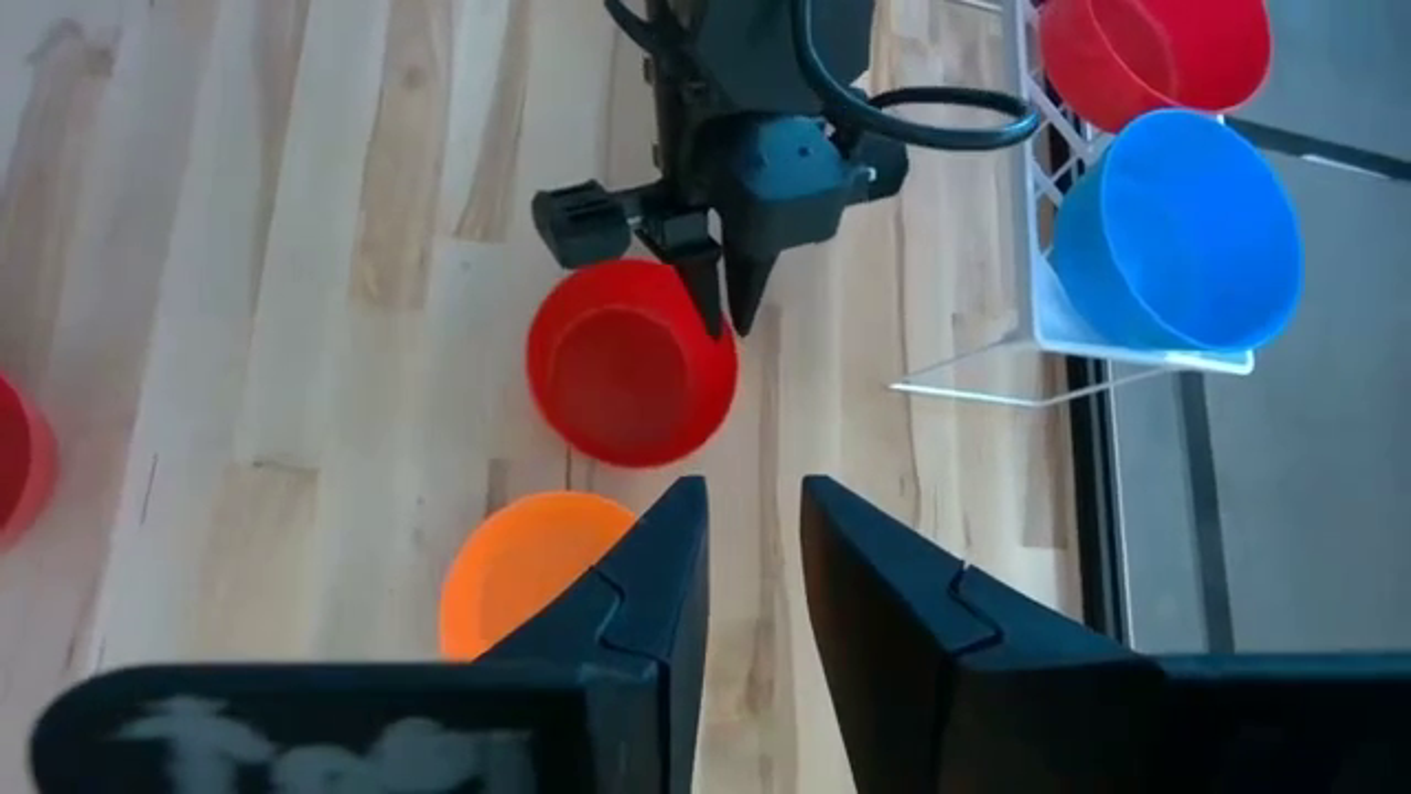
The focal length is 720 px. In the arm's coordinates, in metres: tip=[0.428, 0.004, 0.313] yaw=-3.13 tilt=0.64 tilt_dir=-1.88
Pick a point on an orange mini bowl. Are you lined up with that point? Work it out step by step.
Orange mini bowl: at (545, 539)
Where the gripper would land if it went straight down: (596, 556)
Gap right in the image: about -0.030 m
Gap up in the image: about 0.009 m
Image right, in the arm's axes = (cos(yaw), sin(yaw)) = (cos(-3.13), sin(-3.13)) = (-1.000, -0.012)
Image up, in the arm's axes = (-sin(yaw), cos(yaw)) = (0.012, -1.000)
Move = gap right * image right + gap up * image up = -0.030 * (-1.000, -0.012) + 0.009 * (0.012, -1.000) = (0.030, -0.009) m
Goal = tip + move = (0.428, 0.004) + (0.030, -0.009) = (0.458, -0.005) m
Distance to move = sqrt(0.030^2 + (-0.009)^2) = 0.031 m
Lined up (within 0.02 m)? 0.031 >= 0.02, so no
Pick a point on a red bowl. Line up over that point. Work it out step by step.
Red bowl: at (633, 376)
Where the gripper would land if it went straight down: (596, 556)
Gap right in the image: about 0.018 m
Gap up in the image: about 0.107 m
Image right, in the arm's axes = (cos(yaw), sin(yaw)) = (cos(-3.13), sin(-3.13)) = (-1.000, -0.012)
Image up, in the arm's axes = (-sin(yaw), cos(yaw)) = (0.012, -1.000)
Move = gap right * image right + gap up * image up = 0.018 * (-1.000, -0.012) + 0.107 * (0.012, -1.000) = (-0.017, -0.107) m
Goal = tip + move = (0.428, 0.004) + (-0.017, -0.107) = (0.411, -0.103) m
Distance to move = sqrt((-0.017)^2 + (-0.107)^2) = 0.108 m
Lined up before moving (within 0.02 m)? 0.108 >= 0.02, so no
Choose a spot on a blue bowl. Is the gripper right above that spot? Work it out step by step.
Blue bowl: at (1178, 245)
Where the gripper would land if it went straight down: (596, 556)
Gap right in the image: about 0.288 m
Gap up in the image: about 0.159 m
Image right, in the arm's axes = (cos(yaw), sin(yaw)) = (cos(-3.13), sin(-3.13)) = (-1.000, -0.012)
Image up, in the arm's axes = (-sin(yaw), cos(yaw)) = (0.012, -1.000)
Move = gap right * image right + gap up * image up = 0.288 * (-1.000, -0.012) + 0.159 * (0.012, -1.000) = (-0.286, -0.162) m
Goal = tip + move = (0.428, 0.004) + (-0.286, -0.162) = (0.142, -0.158) m
Distance to move = sqrt((-0.286)^2 + (-0.162)^2) = 0.329 m
Lined up (within 0.02 m)? 0.329 >= 0.02, so no
